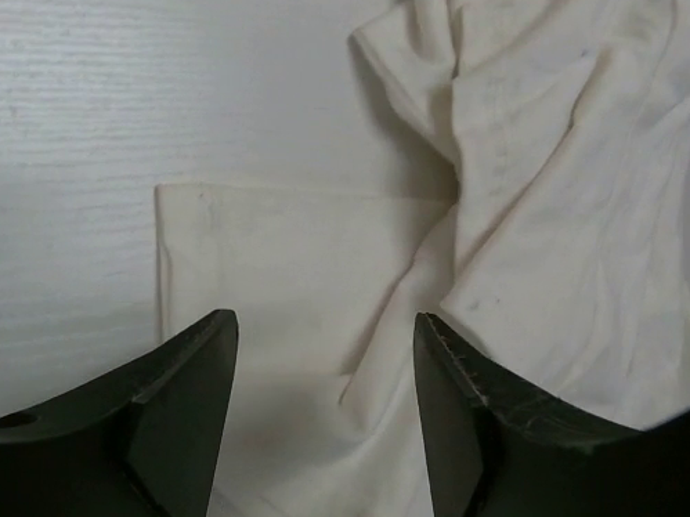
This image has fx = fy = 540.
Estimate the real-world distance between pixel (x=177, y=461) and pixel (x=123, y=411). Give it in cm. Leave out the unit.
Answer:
2.5
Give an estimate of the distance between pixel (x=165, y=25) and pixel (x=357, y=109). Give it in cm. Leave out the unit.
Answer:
8.1
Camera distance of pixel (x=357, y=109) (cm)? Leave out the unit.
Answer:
22.6
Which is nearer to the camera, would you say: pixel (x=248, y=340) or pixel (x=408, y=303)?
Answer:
pixel (x=248, y=340)
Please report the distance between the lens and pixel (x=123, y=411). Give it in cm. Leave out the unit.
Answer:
8.0
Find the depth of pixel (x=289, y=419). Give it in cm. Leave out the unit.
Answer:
20.9
